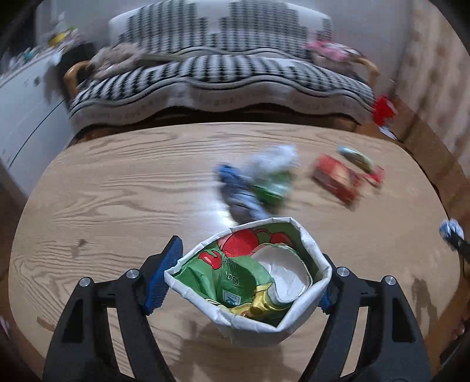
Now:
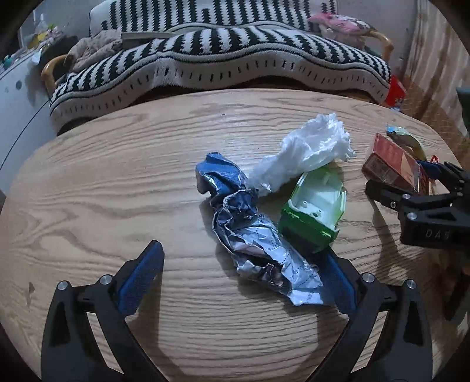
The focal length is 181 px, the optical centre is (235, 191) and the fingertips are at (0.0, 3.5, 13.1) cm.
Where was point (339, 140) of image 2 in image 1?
[289, 159]
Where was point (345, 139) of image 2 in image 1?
[295, 158]
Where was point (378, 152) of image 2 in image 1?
[320, 165]
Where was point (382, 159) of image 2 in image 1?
[321, 169]
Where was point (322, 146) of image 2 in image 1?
[279, 163]
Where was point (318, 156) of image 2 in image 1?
[278, 167]
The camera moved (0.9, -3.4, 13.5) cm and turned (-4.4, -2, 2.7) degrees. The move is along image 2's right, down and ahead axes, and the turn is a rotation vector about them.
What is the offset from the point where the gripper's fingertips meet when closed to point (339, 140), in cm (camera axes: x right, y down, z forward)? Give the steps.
In image 1: (289, 159)
Lens distortion: too large to triangulate
Estimated depth ≈ 11.5 cm
Right of the camera ≈ 7.7 cm
Down from the camera ≈ -3.7 cm
Offset = (right, down, depth) - fingertips = (7.7, -3.7, 11.5) - (0.0, 3.5, 13.1) = (7.7, -7.2, -1.6) cm
Is that point where the fingertips would close? no
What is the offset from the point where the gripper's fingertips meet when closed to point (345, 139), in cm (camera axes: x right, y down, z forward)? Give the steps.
In image 1: (295, 158)
Lens distortion: too large to triangulate
Estimated depth ≈ 11.6 cm
Right of the camera ≈ 8.4 cm
Down from the camera ≈ -4.0 cm
Offset = (right, down, depth) - fingertips = (8.4, -4.0, 11.6) - (0.0, 3.5, 13.1) = (8.4, -7.5, -1.5) cm
Is that point where the fingertips would close? no
